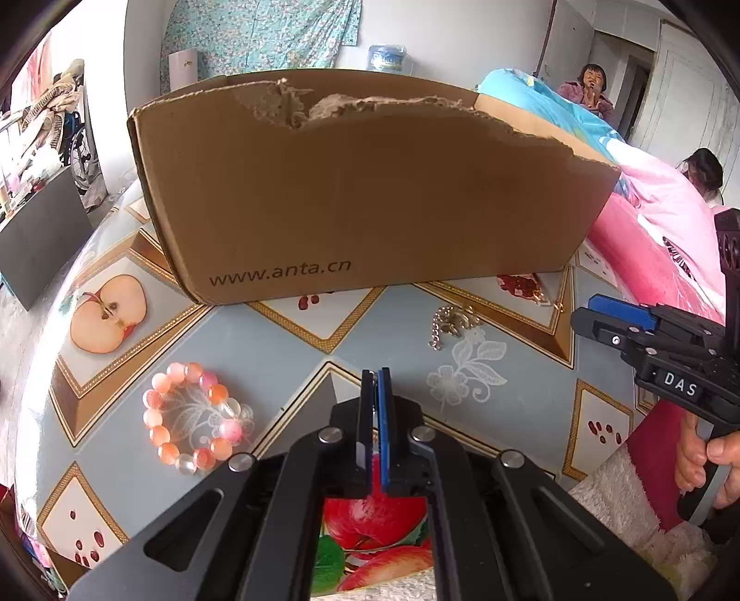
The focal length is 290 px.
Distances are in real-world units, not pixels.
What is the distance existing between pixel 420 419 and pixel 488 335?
3.52 inches

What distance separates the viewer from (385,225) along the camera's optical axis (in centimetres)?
13.4

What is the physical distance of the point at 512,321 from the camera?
0.169m

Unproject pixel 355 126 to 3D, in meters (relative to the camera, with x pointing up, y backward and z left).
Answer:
(0.069, -0.090, 0.006)

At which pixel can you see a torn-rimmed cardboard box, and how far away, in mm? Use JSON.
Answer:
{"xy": [361, 194], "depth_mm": 116}

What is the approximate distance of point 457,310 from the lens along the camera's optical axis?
16.8cm

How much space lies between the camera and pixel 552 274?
213 mm

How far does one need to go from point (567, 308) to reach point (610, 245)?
0.219 metres

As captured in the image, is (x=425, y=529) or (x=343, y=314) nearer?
(x=425, y=529)

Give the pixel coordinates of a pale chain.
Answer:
(451, 323)

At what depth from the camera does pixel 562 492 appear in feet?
0.161

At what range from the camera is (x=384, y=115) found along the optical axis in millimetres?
88

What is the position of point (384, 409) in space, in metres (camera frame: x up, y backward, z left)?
(-0.033, -0.091, -0.005)

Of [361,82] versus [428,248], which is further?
[361,82]

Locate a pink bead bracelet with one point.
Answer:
[194,416]

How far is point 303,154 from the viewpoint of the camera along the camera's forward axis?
0.094 m

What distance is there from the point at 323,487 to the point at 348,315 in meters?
0.101

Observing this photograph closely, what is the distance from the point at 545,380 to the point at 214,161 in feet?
0.650

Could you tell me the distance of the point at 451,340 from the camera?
0.502 ft

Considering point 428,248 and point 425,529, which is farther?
point 428,248
